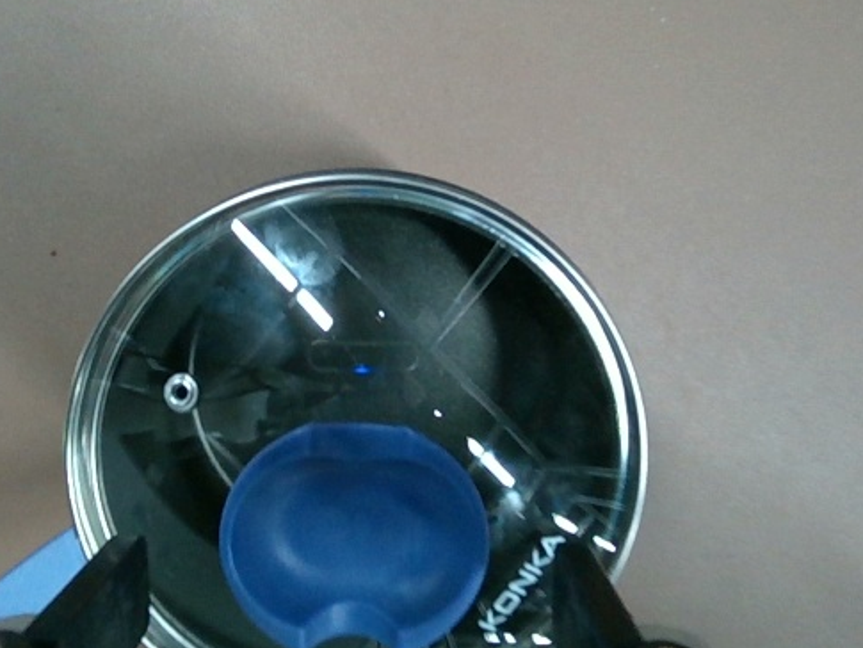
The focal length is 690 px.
How far should I advance the hand so its fingertips are level with the lid @ (x=379, y=305)? I need it in centimetres. Leave out the unit.
8.4

What side-to-side motion aligns the claw with the lid @ (x=379, y=305)? I need it in centimetres. Leave out the unit. Positive means left.
-0.5

To point directly at the lid @ (x=379, y=305), which way does the arm need to shift in the wrist camera view, upward or downward?
up

